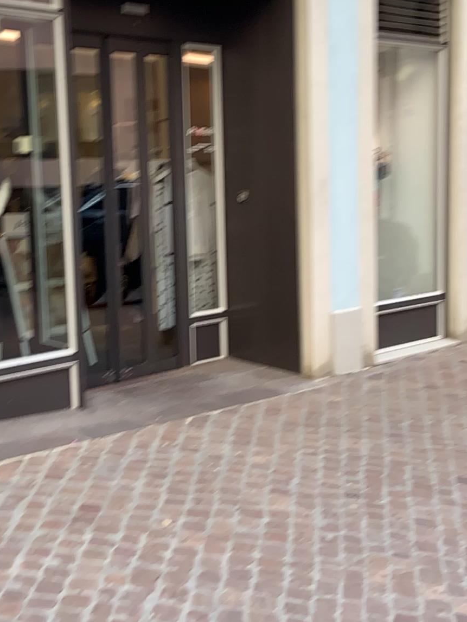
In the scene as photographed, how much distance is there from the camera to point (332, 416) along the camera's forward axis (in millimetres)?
4684

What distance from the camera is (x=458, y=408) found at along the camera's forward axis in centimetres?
489

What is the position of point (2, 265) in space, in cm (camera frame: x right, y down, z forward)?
(-126, -25, 470)

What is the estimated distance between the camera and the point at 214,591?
9.15 ft

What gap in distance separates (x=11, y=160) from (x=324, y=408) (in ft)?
7.33

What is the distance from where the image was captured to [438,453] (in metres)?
4.19

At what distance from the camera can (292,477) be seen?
12.4ft

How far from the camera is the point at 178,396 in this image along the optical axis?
5.00 metres

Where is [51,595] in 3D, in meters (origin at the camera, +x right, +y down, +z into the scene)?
(-0.56, 0.87, 2.70)

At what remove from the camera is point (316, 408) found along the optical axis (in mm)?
4829

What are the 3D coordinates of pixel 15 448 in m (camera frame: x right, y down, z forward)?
(-0.99, 0.62, 3.93)

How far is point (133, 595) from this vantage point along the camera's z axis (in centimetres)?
273

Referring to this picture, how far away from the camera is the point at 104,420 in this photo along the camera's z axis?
442cm
